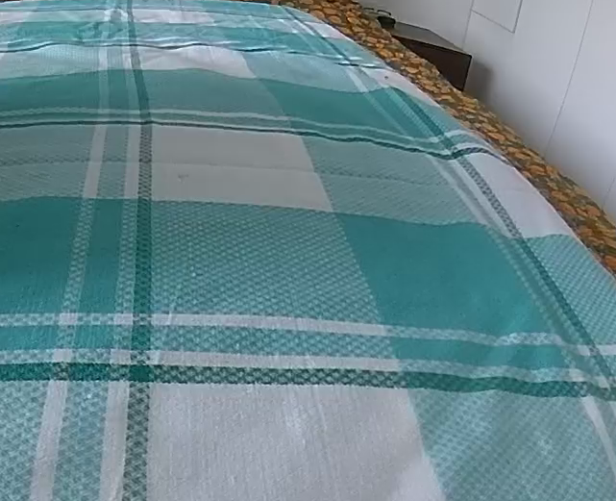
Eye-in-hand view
- camera range to the point at (436, 278): 9.0in
- depth of the point at (545, 120): 88.9in
- the point at (405, 426) → the point at (230, 475) length: 2.1in
- the point at (545, 120) → the point at (535, 395) length: 92.4in
